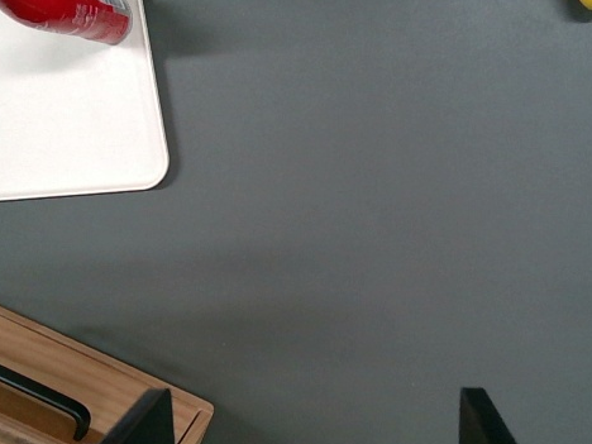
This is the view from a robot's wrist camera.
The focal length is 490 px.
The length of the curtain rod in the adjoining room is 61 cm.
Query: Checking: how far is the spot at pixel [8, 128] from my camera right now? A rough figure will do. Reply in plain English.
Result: 22 inches.
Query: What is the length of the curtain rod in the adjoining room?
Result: 61 cm
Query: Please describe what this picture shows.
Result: The picture shows a grey surface viewed from above, with part of a white tray holding a red object at the upper left, a wooden item with a black handle at the lower left, and dark gripper fingers at the bottom edge.
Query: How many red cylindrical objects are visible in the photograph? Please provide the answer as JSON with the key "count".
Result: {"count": 1}
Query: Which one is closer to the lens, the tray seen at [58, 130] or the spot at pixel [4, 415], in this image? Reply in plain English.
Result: The spot at pixel [4, 415] is nearer the lens.
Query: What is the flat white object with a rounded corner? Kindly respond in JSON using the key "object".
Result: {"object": "tray"}
